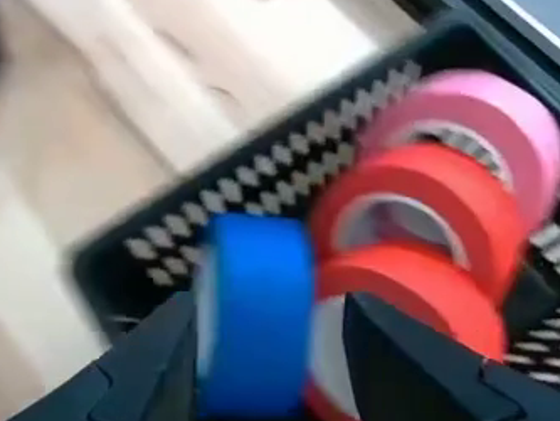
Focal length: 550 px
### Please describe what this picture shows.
The picture shows a slightly blurred view of rolls of tape in blue, red and pink inside a black perforated basket on a light wooden surface, with the dark fingers of a gripper at the lower edge.

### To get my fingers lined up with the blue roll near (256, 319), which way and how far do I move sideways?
Left by 0.4cm.

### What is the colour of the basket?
The basket is black.

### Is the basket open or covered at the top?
The basket is open at the top.

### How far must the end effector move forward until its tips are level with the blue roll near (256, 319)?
2.9cm.

